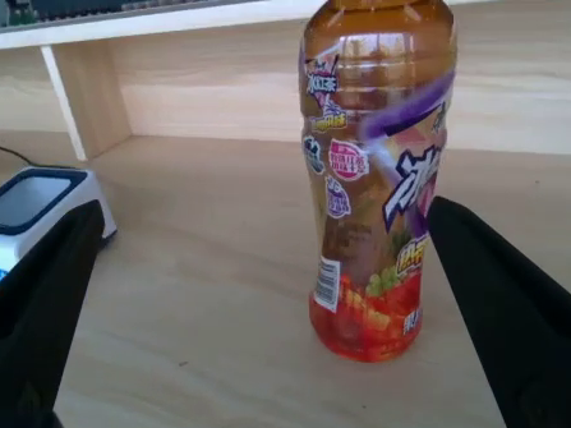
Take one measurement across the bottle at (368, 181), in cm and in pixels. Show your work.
Physical size ≈ 5.7 cm
Opposite edges: (309, 181), (436, 181)
Size in the image = 436 − 309 = 127 px
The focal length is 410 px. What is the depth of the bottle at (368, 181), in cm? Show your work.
Distance = focal length × physical size ÷ size in the image = 410 × 5.7 ÷ 127 = 18.4 cm
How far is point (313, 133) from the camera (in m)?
0.184
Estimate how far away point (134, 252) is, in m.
0.404
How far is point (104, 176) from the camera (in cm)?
55.0
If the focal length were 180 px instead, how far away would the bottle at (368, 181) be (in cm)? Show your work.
Distance = focal length × physical size ÷ size in the image = 180 × 5.7 ÷ 127 = 8.1 cm
